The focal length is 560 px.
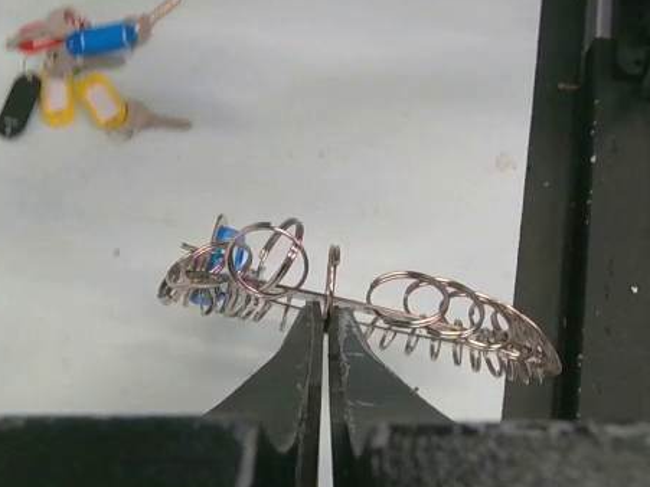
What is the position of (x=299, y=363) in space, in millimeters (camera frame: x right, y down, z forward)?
(-5, 22, 103)

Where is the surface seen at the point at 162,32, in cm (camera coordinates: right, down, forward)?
(-11.7, -15.1, 40.5)

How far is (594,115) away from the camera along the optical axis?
0.384 meters

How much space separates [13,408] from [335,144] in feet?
0.824

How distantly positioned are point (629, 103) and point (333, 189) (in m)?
0.215

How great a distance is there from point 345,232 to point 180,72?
0.537ft

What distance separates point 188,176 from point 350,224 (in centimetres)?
11.1

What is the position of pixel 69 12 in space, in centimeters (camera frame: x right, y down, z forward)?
(-18.3, -16.6, 40.6)

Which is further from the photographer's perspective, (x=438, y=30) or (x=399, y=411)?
(x=438, y=30)

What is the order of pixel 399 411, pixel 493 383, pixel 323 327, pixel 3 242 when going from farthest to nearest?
1. pixel 3 242
2. pixel 493 383
3. pixel 323 327
4. pixel 399 411

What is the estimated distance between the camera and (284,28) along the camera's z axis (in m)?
0.406

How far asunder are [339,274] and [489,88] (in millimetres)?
171

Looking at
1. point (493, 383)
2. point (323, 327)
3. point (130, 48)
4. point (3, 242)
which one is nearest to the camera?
point (323, 327)

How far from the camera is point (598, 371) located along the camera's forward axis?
328mm

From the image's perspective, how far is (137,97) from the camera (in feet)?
1.271

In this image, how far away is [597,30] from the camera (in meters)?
0.407

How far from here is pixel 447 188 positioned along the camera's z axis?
36.7 centimetres

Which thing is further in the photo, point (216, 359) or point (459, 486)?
point (216, 359)

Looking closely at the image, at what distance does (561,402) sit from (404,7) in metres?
0.292

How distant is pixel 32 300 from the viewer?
1.120ft

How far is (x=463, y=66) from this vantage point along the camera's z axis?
39.7 cm

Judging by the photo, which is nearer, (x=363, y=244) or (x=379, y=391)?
(x=379, y=391)

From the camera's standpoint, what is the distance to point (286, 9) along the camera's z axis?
16.21 inches
